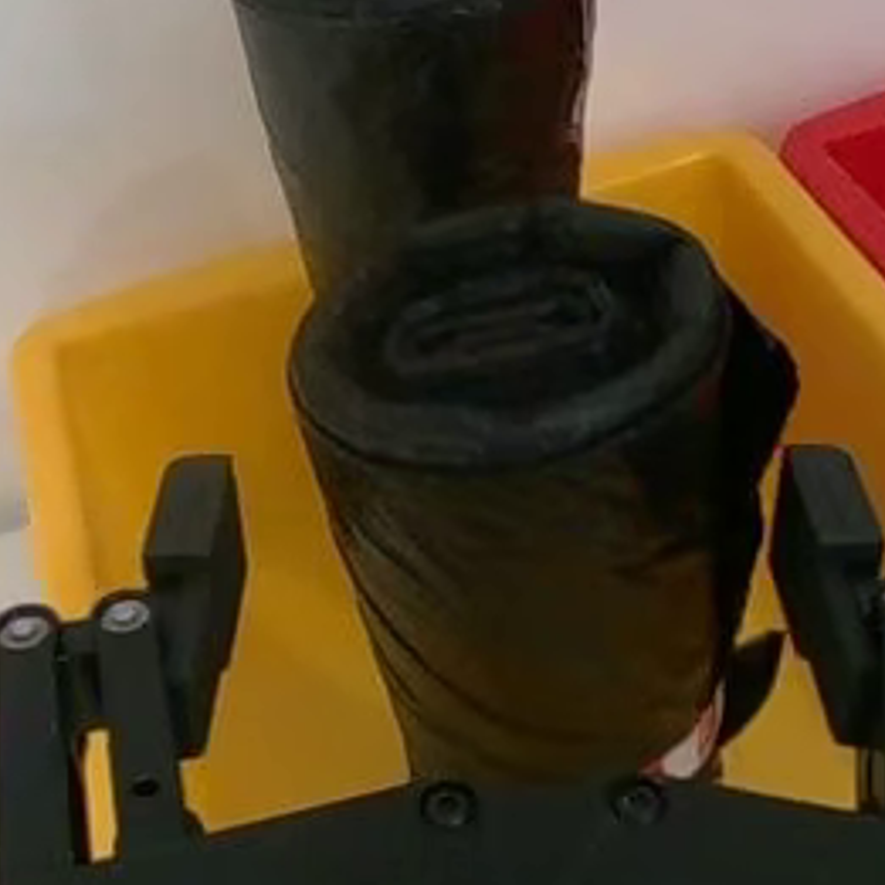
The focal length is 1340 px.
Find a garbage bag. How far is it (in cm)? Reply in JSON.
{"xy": [411, 25], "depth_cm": 19.6}
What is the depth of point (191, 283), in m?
0.319
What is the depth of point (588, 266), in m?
0.151
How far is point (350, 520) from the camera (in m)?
0.149
